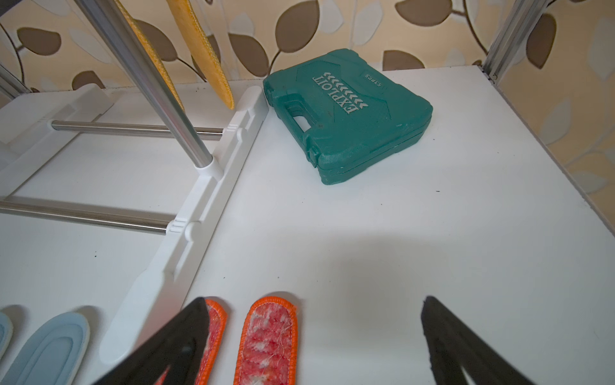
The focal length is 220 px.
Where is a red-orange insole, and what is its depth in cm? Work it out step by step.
Location: (267, 346)
Edge pixels: (241, 339), (297, 343)
Size in the image = sqrt((297 - 241)^2 + (343 - 339)^2) = 56 px
Real size ≈ 5.6 cm
Depth = focal length * real size / size in the image = 220 * 5.6 / 56 = 22.0 cm
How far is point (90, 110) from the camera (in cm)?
44.7
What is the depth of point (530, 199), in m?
0.275
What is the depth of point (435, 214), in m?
0.274
